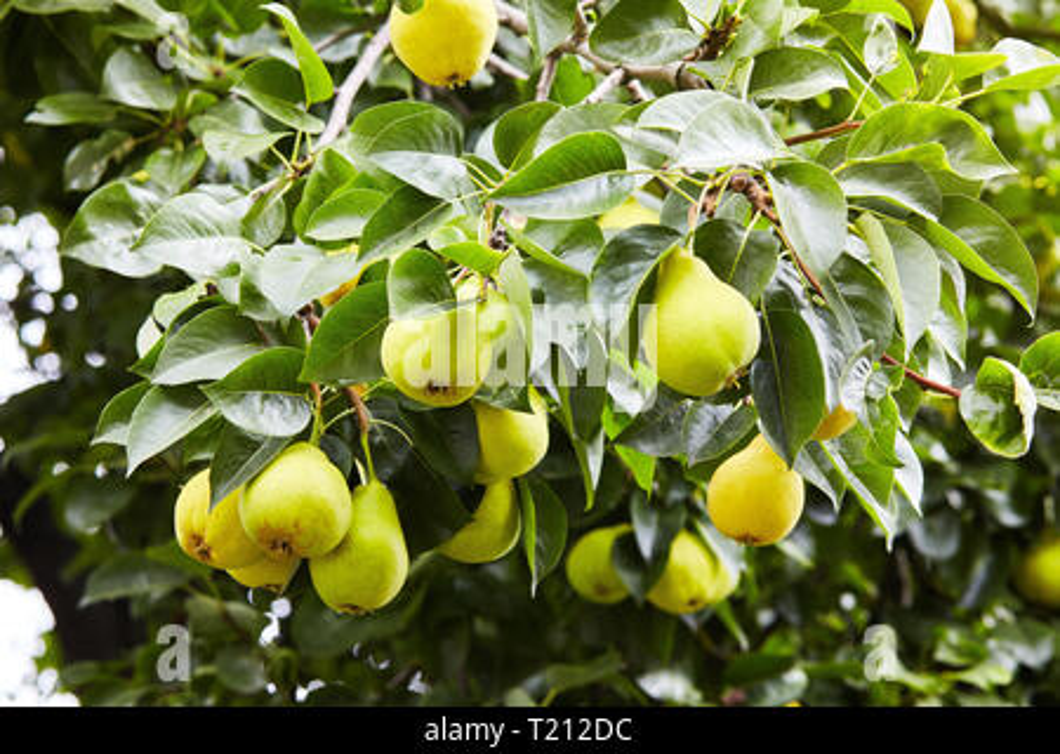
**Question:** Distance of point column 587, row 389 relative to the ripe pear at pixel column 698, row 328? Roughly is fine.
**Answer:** Roughly 10 cm

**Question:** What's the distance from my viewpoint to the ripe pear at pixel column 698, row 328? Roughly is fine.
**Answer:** Roughly 98 cm

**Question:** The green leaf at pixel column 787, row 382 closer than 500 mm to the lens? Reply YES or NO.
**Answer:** NO

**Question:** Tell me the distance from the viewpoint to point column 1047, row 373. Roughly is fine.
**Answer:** Roughly 112 cm

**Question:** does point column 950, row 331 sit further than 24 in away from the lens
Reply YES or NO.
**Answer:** YES

